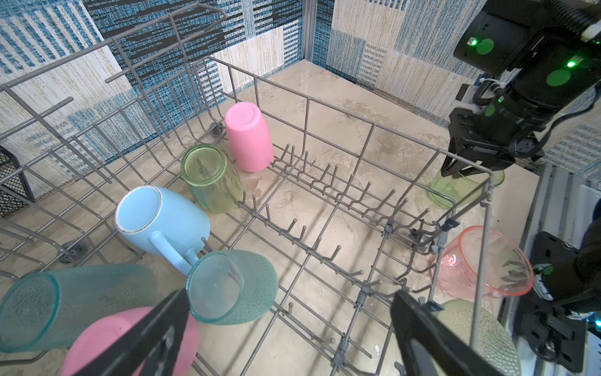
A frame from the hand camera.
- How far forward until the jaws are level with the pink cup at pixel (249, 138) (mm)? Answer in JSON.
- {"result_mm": 270}
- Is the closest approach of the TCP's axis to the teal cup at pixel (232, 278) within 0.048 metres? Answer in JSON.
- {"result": false}
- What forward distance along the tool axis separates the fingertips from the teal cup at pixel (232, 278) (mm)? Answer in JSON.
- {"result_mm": 72}
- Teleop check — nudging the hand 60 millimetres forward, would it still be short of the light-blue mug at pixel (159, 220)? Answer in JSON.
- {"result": true}
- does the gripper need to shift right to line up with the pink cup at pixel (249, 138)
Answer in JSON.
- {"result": false}
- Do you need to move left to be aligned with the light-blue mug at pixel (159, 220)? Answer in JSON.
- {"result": true}
